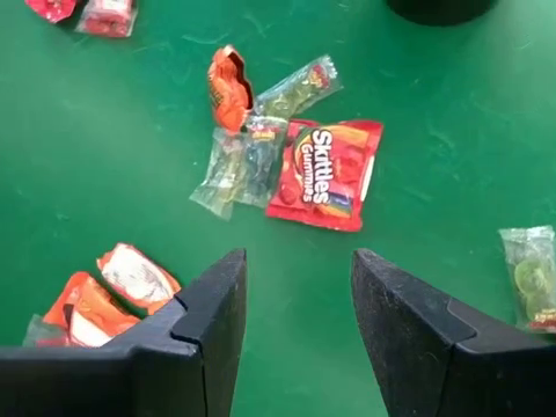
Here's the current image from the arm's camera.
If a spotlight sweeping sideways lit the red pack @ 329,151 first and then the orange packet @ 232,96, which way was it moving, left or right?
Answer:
Left.
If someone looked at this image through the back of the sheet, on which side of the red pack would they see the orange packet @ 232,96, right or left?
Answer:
Right.
